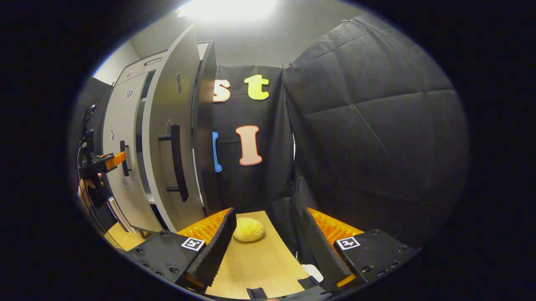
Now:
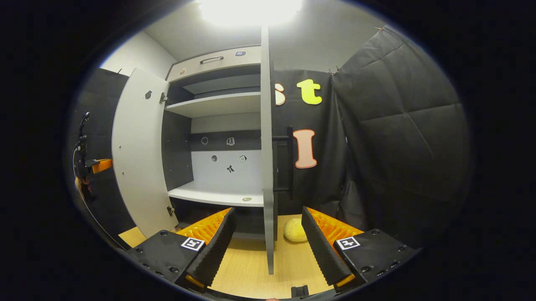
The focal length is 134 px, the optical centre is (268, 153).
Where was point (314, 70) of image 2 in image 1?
[266, 65]
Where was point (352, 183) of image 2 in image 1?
[302, 179]
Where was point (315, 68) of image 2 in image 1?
[270, 64]
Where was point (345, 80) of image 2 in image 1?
[294, 74]
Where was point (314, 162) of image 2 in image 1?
[259, 159]
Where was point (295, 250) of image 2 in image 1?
[245, 250]
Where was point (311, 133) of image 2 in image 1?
[255, 129]
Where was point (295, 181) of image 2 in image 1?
[240, 178]
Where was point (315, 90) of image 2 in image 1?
[263, 85]
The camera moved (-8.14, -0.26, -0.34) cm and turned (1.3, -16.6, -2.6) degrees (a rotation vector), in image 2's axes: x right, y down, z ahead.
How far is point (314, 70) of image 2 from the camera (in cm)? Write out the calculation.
Match in image 1: (266, 65)
Lens distortion: too large to triangulate
Depth ≈ 63.0 cm
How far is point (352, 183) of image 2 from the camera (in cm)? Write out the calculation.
Match in image 1: (302, 179)
Lens distortion: too large to triangulate
Depth ≈ 51.7 cm
